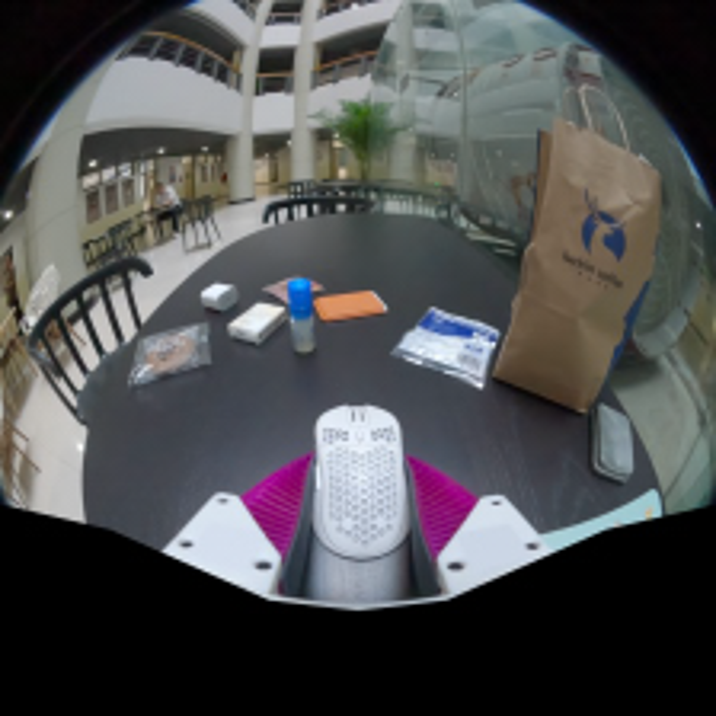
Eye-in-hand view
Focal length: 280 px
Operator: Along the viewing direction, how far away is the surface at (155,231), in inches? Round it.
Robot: The depth is 159 inches.
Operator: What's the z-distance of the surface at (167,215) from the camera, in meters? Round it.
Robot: 3.91 meters from the camera.
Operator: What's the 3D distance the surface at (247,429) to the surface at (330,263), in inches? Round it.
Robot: Roughly 16 inches.
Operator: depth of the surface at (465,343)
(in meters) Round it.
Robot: About 0.32 meters from the camera.
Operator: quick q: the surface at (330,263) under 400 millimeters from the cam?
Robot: No
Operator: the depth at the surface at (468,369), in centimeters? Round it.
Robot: The surface at (468,369) sits about 29 centimeters away.
